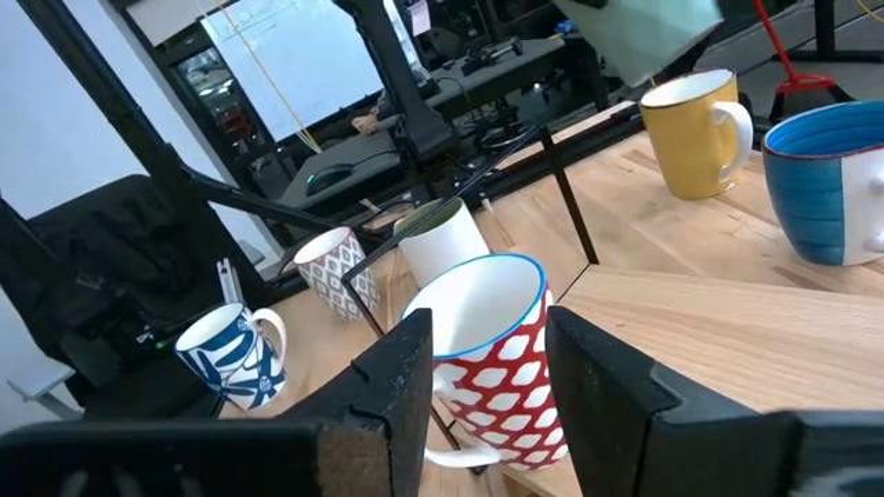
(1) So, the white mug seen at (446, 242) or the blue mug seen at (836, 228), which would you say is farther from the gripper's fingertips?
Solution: The white mug.
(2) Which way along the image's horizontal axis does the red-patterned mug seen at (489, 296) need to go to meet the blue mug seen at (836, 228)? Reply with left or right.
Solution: Right.
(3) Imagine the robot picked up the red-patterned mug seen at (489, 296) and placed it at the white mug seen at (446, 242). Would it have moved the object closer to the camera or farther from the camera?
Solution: Farther.
